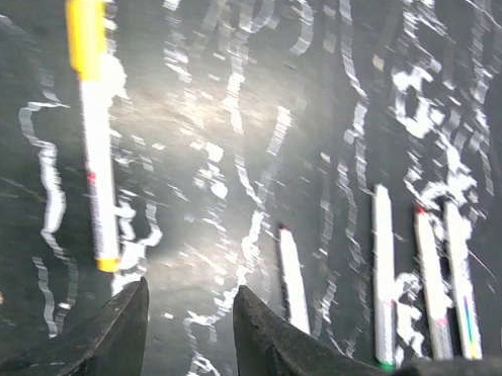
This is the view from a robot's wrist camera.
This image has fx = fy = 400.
[request] gripper moves left: farther from the white pen near column 457, row 250?
[reply] Yes
[request] Would reaching the yellow cap near column 84, row 27 require the gripper fingertips to move farther than 3 inches in a straight line?
[reply] Yes
[request] Does the white pen near column 457, row 250 need to move down or up in the image so that it reaches the yellow cap near column 84, row 27?
[reply] Up
